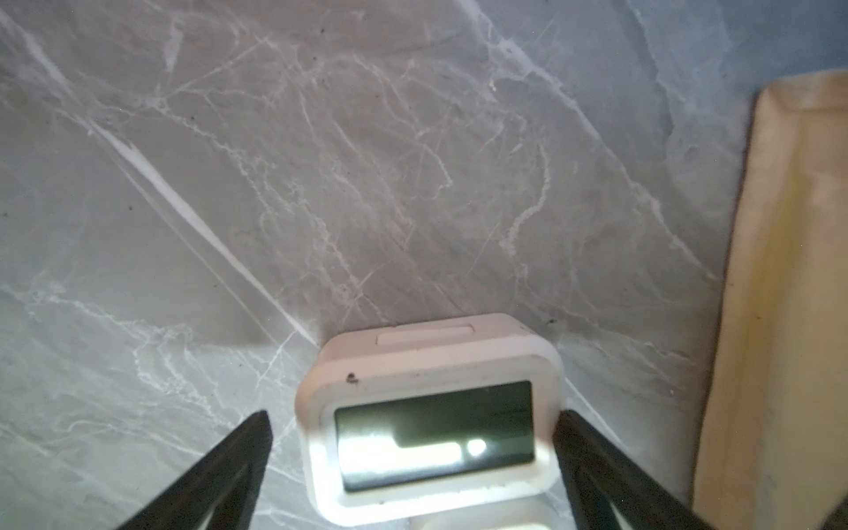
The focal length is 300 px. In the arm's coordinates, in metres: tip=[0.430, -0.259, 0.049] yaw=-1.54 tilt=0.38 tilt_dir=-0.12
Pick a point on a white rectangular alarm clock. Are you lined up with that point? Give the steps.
White rectangular alarm clock: at (432, 435)
Going straight down, the gripper lands at: (415, 424)
Gap right in the image ≈ 0.005 m
Gap up in the image ≈ -0.004 m
Image right, in the arm's axes = (cos(yaw), sin(yaw)) = (cos(-1.54), sin(-1.54)) = (0.031, -1.000)
Image up, in the arm's axes = (-sin(yaw), cos(yaw)) = (1.000, 0.031)
Move = gap right · image right + gap up · image up = 0.005 · (0.031, -1.000) + (-0.004) · (1.000, 0.031) = (-0.004, -0.005) m
Target = tip + move = (0.430, -0.259) + (-0.004, -0.005) = (0.426, -0.264) m
Length of the move = √((-0.004)² + (-0.005)²) = 0.006 m
Lined up (within 0.02 m)? 0.006 < 0.02, so yes
